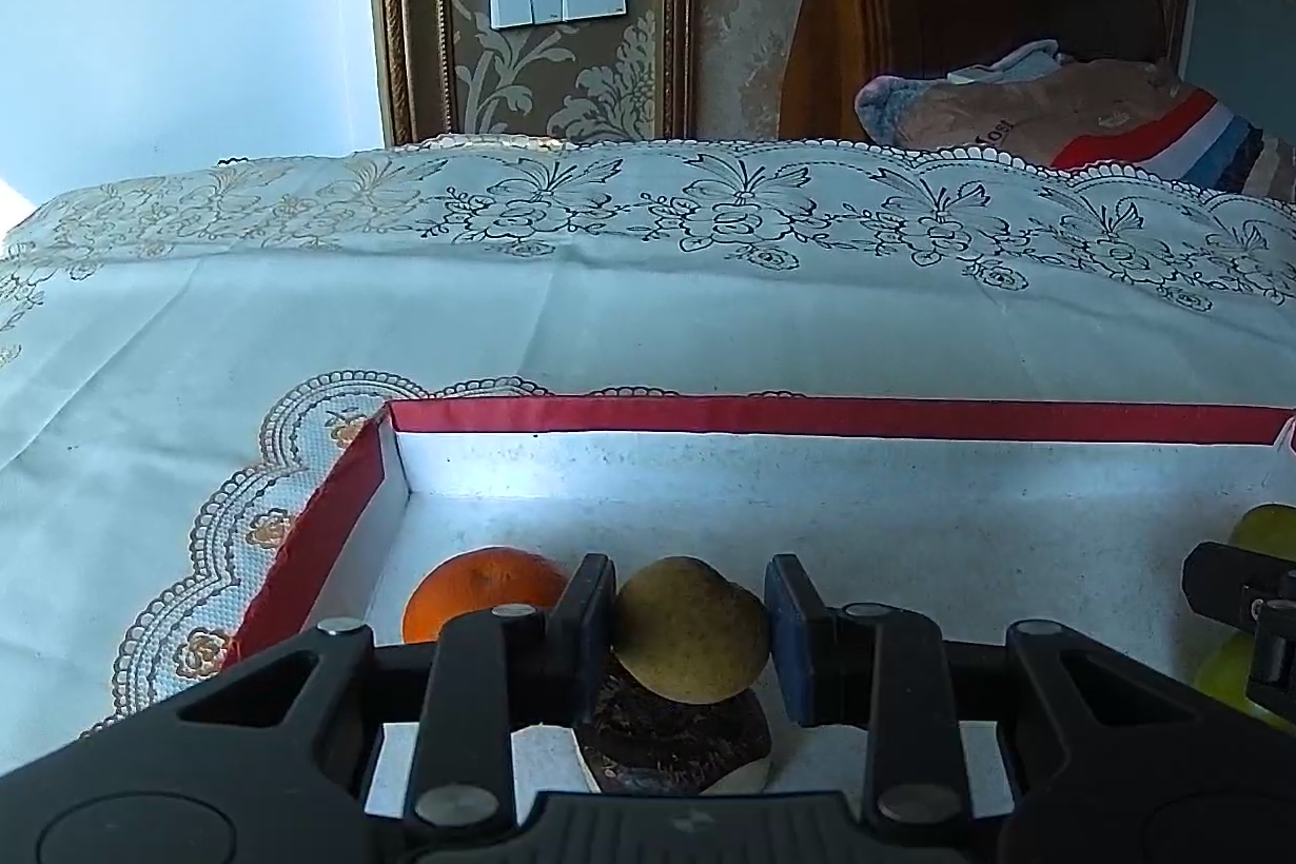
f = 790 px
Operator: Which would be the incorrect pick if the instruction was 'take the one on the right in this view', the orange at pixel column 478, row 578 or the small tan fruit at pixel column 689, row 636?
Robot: the orange
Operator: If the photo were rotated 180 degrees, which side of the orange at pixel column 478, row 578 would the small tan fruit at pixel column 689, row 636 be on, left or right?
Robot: left
